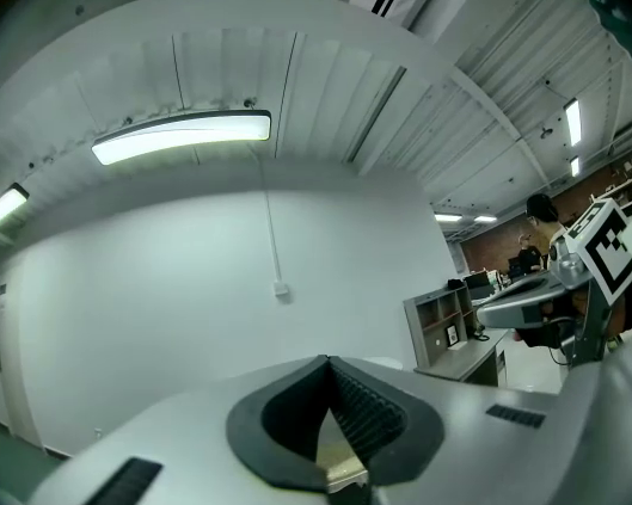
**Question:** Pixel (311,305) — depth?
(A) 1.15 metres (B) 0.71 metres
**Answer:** A

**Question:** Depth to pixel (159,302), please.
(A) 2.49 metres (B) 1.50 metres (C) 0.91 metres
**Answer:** C

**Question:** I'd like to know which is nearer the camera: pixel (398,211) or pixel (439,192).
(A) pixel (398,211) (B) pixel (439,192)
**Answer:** A

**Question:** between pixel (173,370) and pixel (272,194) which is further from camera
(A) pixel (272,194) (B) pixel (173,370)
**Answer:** A

